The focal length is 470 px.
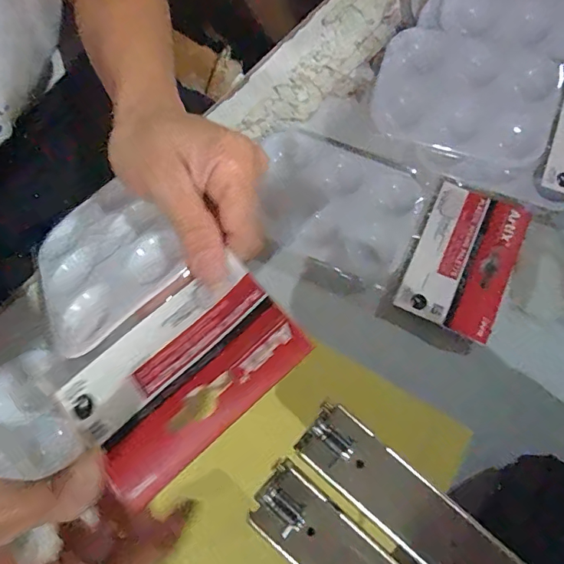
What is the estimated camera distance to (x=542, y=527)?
258 mm

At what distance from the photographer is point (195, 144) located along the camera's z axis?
21.6 cm

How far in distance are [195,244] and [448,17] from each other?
0.280 meters

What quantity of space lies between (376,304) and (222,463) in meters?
0.141

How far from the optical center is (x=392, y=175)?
1.108 ft

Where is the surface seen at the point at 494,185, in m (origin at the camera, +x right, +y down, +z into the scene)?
(0.151, -0.068, 0.332)

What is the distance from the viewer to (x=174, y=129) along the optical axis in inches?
8.61

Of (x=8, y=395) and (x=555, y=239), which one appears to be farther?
(x=555, y=239)

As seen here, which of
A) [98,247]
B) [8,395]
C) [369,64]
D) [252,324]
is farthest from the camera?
[369,64]

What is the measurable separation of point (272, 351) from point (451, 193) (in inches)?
8.26

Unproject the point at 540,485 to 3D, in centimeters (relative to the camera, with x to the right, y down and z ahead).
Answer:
(14.7, 11.5, 26.6)

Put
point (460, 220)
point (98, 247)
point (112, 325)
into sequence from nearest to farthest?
point (112, 325) → point (98, 247) → point (460, 220)

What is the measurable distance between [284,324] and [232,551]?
0.541 feet

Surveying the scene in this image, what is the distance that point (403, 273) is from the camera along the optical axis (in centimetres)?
31.7

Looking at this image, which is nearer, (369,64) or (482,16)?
(482,16)

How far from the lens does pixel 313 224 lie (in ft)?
1.063

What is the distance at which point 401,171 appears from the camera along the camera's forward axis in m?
0.341

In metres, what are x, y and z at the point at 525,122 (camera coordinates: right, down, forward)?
(0.172, -0.112, 0.331)

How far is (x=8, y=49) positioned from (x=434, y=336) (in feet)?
1.000

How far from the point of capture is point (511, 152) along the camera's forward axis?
333 millimetres

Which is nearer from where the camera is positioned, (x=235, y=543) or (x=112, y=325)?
(x=112, y=325)

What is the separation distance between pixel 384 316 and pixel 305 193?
0.334 ft

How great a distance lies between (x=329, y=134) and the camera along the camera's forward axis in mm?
357
